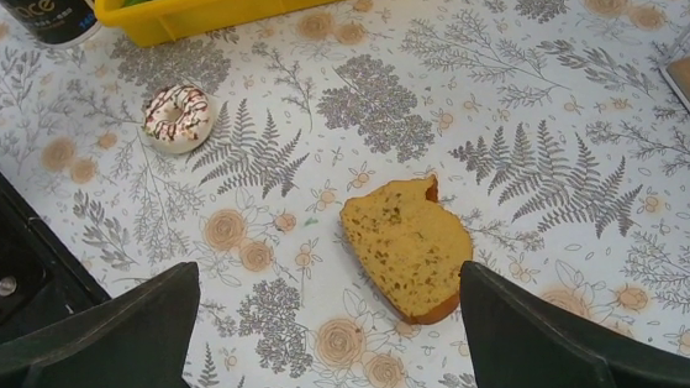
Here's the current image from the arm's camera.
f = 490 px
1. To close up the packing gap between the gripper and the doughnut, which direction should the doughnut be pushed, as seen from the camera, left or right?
right
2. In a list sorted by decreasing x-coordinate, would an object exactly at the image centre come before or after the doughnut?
before
